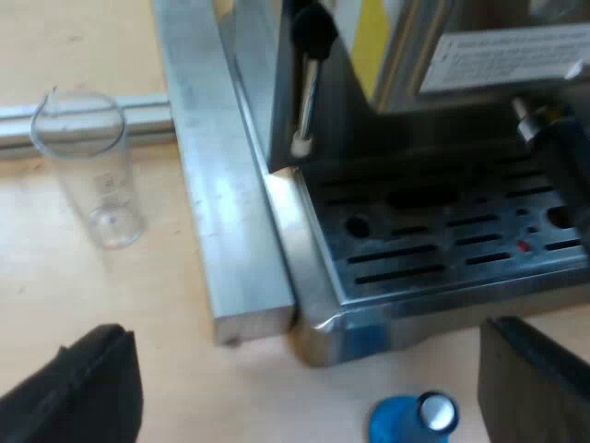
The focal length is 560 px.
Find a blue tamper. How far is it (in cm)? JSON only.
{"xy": [415, 420], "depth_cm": 30.5}
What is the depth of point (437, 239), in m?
0.380
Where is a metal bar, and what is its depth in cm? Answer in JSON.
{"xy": [226, 202], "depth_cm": 38.2}
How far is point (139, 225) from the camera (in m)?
0.411
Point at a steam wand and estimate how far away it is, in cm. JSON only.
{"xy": [309, 83], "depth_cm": 32.3}
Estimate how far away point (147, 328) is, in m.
0.381
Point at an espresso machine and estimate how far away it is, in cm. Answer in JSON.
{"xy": [434, 121], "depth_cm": 39.2}
